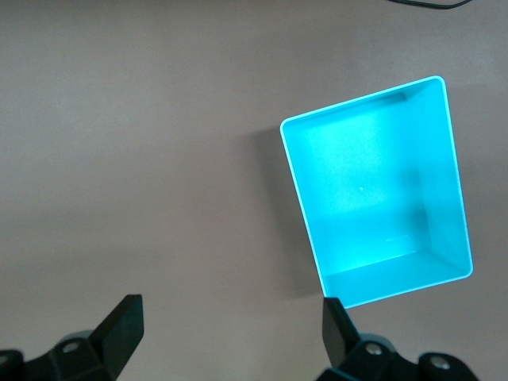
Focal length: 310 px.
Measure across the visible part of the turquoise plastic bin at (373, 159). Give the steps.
Real span ≈ 25.2 cm
Edges: (303, 215), (458, 174)
Span in the image = sqrt((458 - 303)^2 + (215 - 174)^2) = 160 px
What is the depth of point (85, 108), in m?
0.534
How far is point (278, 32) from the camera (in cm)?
50.9
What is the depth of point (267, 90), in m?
0.528
